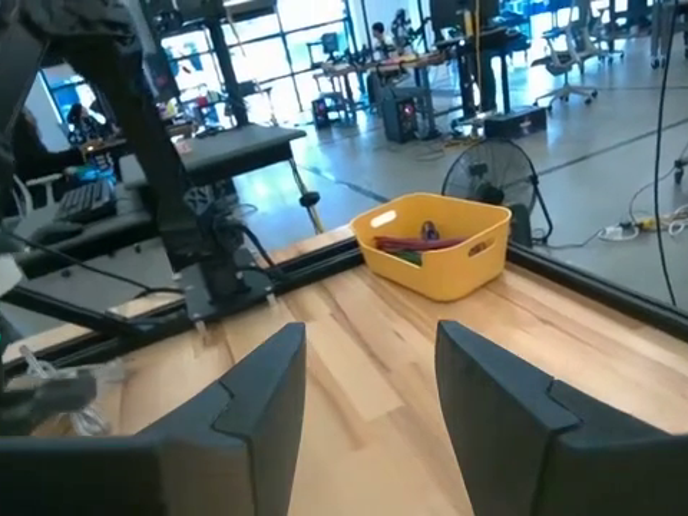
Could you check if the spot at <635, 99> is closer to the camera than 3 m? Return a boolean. False
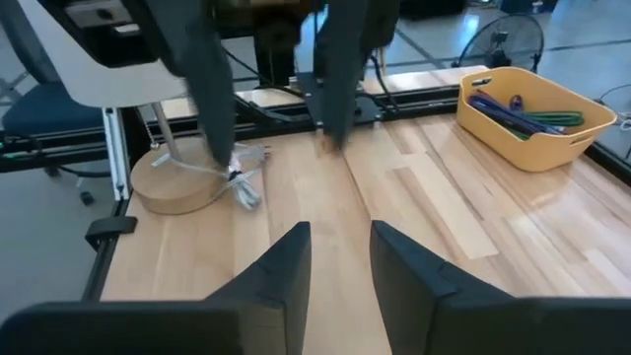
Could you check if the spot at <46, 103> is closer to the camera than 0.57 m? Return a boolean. False
